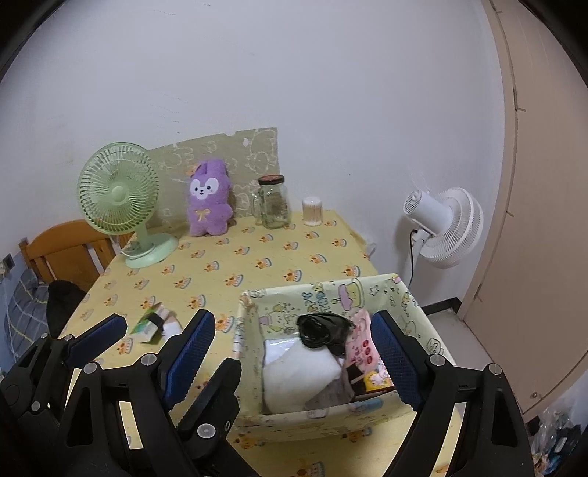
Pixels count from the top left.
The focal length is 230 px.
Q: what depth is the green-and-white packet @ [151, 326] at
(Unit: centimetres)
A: Approximately 29.7 centimetres.
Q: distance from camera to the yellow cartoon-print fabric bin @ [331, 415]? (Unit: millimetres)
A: Depth: 132 millimetres.
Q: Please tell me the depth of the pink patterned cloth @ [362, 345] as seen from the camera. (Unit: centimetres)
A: I'd say 22.4 centimetres.
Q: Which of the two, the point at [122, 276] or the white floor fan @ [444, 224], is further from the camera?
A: It would be the white floor fan @ [444, 224].
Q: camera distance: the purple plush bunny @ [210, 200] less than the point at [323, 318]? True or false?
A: False.
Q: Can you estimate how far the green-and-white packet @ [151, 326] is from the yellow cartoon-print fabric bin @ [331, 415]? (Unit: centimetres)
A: It comes to 30.0 centimetres.
